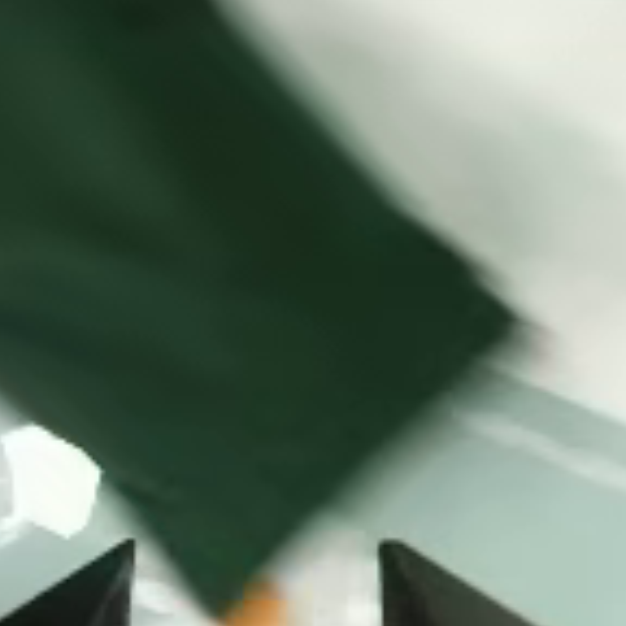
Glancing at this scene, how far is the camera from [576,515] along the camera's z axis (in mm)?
353

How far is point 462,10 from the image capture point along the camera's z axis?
1.054 ft

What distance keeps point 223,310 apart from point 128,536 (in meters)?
0.120

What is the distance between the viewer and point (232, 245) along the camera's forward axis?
1.202 feet

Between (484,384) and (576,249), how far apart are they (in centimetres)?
5.6

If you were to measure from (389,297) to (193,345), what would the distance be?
0.081 meters

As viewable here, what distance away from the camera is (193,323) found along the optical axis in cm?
38.1

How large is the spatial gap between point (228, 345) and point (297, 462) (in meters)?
0.053

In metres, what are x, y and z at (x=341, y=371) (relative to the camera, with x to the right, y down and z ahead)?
(0.010, 0.022, 0.367)

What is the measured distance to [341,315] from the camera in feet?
1.184

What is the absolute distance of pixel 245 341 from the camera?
377mm

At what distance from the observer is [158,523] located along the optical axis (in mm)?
418

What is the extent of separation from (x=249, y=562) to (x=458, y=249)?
0.157 metres

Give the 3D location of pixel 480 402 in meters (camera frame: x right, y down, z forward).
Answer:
(0.059, 0.032, 0.354)

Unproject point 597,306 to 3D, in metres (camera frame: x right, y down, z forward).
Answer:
(0.092, -0.002, 0.332)

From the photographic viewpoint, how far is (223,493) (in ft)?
1.316

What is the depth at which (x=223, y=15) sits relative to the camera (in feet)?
1.134

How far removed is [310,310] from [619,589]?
0.147 meters
